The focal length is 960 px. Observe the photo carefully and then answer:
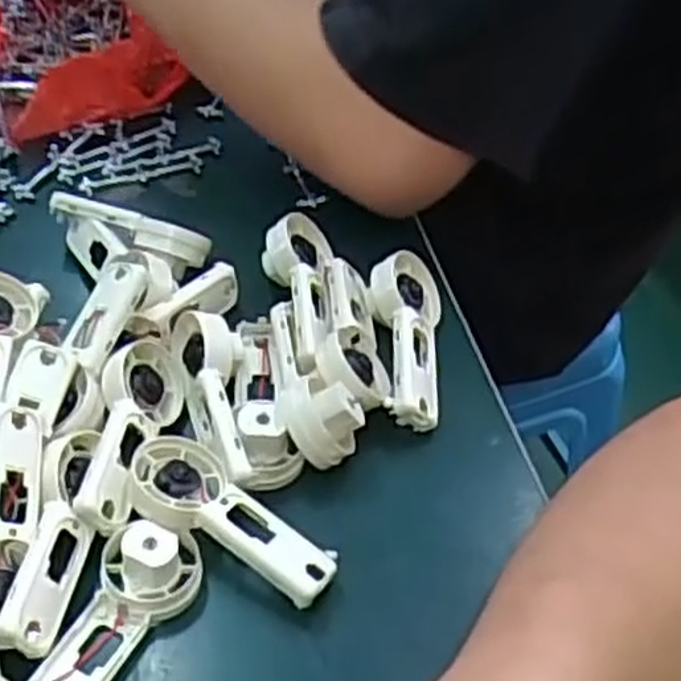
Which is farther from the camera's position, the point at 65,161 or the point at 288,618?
the point at 65,161

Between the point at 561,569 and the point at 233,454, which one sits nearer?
the point at 561,569

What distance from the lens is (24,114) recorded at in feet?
1.90

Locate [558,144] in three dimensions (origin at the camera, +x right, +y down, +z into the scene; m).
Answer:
(0.124, -0.111, 0.563)

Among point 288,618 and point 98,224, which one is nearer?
point 288,618

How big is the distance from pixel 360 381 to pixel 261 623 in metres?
0.12

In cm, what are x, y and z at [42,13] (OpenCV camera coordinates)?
(-20.7, -22.7, 66.7)

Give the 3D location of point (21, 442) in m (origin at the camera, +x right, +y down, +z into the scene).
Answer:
(-0.127, 0.041, 0.376)

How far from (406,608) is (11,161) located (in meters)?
0.36

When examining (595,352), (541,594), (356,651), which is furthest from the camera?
(595,352)

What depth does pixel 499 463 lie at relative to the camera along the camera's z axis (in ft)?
1.43

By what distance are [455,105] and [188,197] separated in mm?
166

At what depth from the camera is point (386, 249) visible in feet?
1.57

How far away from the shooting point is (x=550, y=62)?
505 mm

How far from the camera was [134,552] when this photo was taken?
14.45 inches

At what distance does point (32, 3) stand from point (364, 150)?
0.899 feet

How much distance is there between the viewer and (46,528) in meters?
0.37

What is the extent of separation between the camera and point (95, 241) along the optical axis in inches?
19.55

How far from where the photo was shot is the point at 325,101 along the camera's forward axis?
55.2 centimetres

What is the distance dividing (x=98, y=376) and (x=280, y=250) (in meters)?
0.12

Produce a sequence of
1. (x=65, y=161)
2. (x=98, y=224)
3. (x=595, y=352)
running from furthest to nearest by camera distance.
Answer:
(x=595, y=352) > (x=65, y=161) > (x=98, y=224)

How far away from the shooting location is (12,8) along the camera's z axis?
25.99 inches

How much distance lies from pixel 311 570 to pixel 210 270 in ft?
0.55
